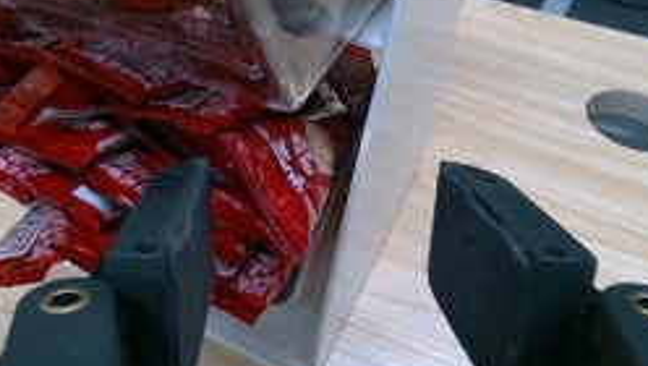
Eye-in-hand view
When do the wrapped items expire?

I can't tell, as no expiry date is readable in the photo.

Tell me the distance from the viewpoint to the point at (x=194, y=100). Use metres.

0.13 m

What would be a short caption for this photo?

Gripper beside a bin of red packets

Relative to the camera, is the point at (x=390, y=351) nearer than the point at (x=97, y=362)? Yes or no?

No

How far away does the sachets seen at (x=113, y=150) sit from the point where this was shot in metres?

0.15 m

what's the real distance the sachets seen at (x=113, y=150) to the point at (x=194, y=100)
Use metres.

0.04 m

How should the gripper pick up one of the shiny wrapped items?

Pinch it gently so the thin wrapper doesn't tear and the contents aren't crushed.

